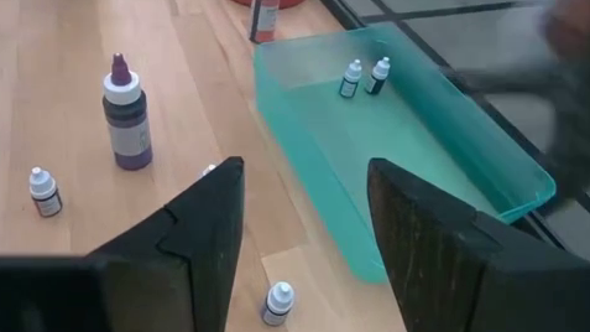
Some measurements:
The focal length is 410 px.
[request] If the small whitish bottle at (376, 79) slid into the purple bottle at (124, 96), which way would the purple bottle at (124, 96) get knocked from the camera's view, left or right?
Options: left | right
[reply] left
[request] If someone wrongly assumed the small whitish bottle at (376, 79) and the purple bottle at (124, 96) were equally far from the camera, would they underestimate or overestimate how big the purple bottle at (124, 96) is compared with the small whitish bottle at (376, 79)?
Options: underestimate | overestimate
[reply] overestimate
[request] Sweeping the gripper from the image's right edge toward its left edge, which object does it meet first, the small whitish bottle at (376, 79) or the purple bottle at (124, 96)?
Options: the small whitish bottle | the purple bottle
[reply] the small whitish bottle
